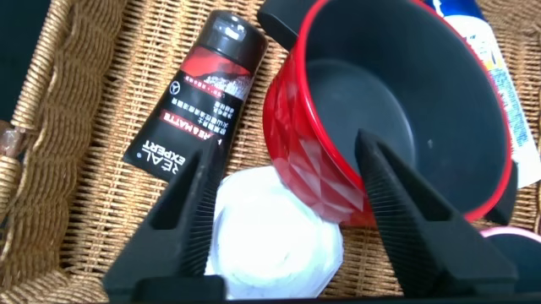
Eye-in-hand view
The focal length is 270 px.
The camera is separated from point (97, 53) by 8 inches.
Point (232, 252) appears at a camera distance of 7 inches.
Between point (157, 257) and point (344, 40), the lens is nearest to point (157, 257).
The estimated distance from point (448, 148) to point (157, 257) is 7 inches.
